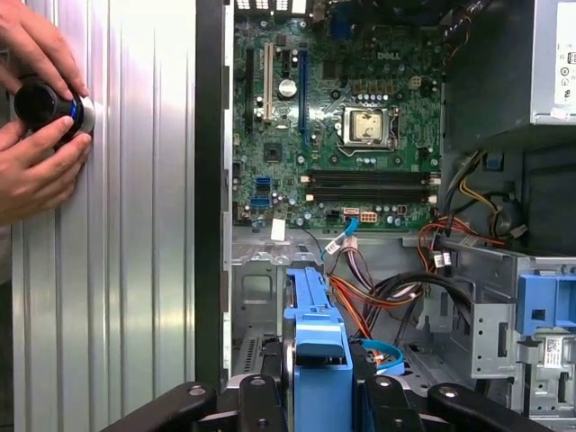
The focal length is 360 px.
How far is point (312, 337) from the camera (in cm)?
12.8
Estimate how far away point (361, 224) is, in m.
0.418
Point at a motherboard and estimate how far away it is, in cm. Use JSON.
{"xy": [338, 103], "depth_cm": 41.2}
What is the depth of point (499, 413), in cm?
9.4
